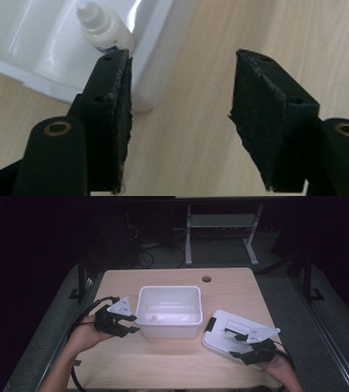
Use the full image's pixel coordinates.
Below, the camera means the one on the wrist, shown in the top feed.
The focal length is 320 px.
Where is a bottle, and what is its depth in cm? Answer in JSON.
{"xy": [104, 25], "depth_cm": 23.2}
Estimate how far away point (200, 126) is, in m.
0.260
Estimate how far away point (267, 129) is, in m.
0.081
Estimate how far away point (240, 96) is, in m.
0.100
